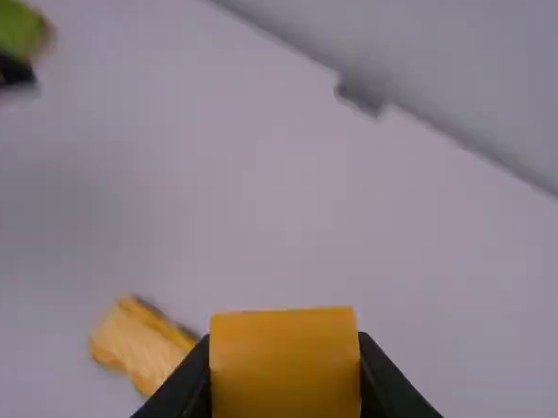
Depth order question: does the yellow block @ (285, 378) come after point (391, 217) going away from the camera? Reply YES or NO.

NO.

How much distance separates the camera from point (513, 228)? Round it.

Approximately 40 cm.

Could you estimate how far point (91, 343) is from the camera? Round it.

Approximately 33 cm.

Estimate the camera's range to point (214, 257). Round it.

Approximately 38 cm.

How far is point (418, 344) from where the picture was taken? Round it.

Approximately 35 cm.

